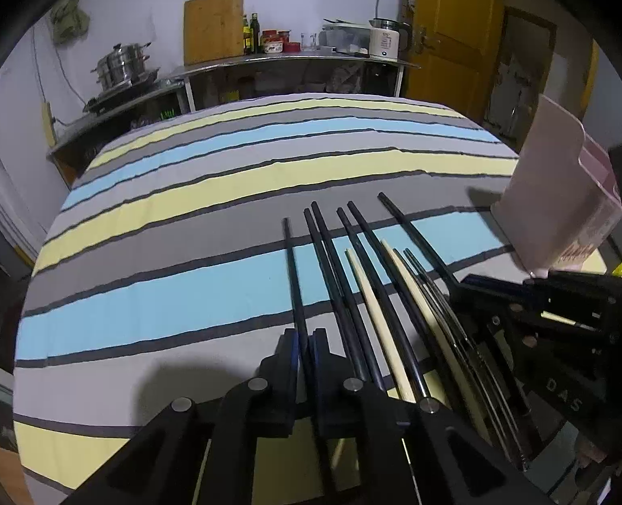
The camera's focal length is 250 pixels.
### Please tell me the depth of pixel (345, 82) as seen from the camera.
Depth: 47.7in.

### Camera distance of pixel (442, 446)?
It's about 1.7in away.

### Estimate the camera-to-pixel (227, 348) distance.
Around 4.7in.

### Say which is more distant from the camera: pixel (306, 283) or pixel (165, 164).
Pixel (165, 164) is deeper.

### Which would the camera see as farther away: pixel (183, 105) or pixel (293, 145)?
Pixel (183, 105).

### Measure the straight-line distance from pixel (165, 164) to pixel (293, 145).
Around 5.8in.

